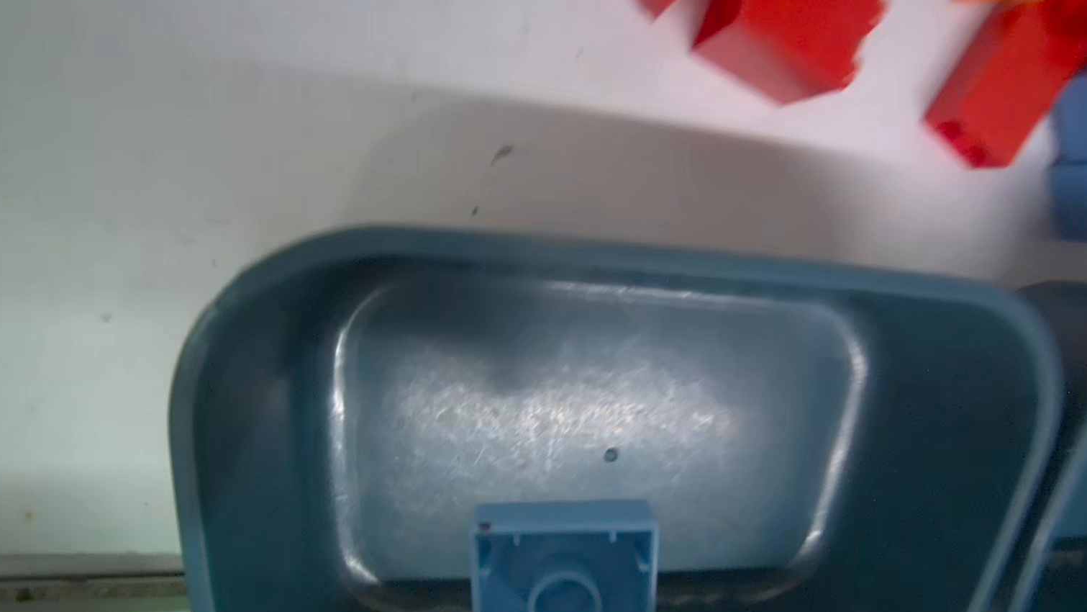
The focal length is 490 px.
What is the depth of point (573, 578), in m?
0.079
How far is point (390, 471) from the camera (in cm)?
18.4
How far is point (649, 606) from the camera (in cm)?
8.2
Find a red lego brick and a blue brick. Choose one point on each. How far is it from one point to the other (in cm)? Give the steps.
Red lego brick: at (1016, 66), depth ≈ 16.5 cm
Blue brick: at (565, 570), depth ≈ 7.9 cm
Offset across the image ≈ 19.9 cm
Depth offset = 16.5 − 7.9 = 8.6 cm
Straight-line distance = √(offset across the image² + depth offset²) = √(19.9² + 8.6²) = 21.7 cm
